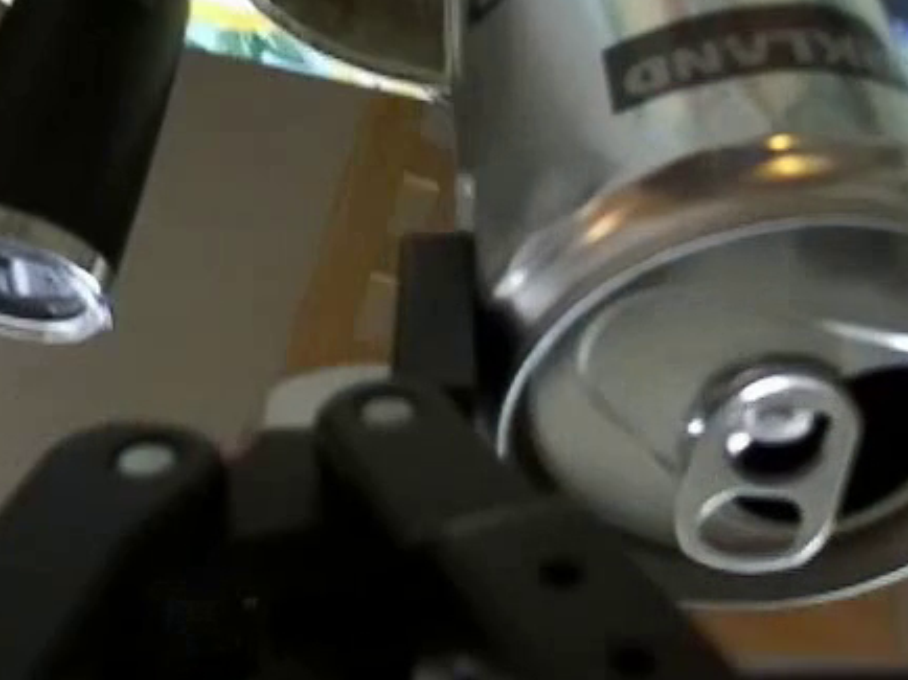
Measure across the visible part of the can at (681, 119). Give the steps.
Real size: about 4.7 cm
Edge pixels: (460, 235), (883, 15)
Size in pixels = sqrt((883 - 460)^2 + (235 - 15)^2) = 477 px
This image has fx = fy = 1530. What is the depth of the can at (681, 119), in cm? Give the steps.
Distance from the camera = focal length * real size / size in pixels = 1530 * 4.7 / 477 = 15.1 cm
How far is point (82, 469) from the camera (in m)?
0.113
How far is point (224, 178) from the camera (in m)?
1.543
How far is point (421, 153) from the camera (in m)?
0.955
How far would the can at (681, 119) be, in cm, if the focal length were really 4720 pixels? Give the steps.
Distance from the camera = focal length * real size / size in pixels = 4720 * 4.7 / 477 = 46.5 cm
